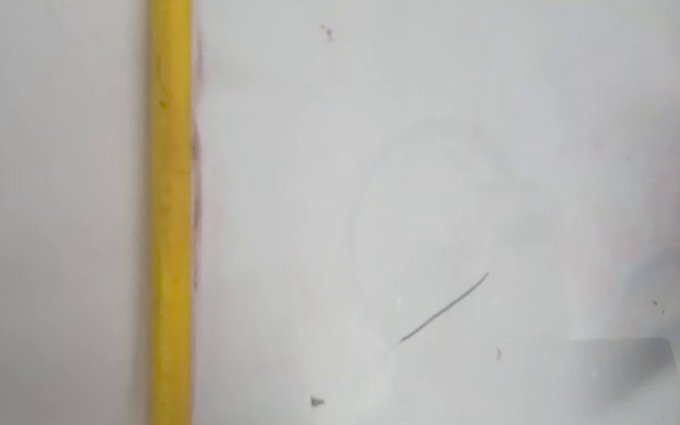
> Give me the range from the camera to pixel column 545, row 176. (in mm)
About 164 mm.
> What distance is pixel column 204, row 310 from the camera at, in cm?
It's roughly 9.3 cm from the lens.
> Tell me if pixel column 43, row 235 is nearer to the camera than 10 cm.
yes
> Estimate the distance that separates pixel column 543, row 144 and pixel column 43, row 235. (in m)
About 0.130 m apart.
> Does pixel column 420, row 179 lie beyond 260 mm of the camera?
no
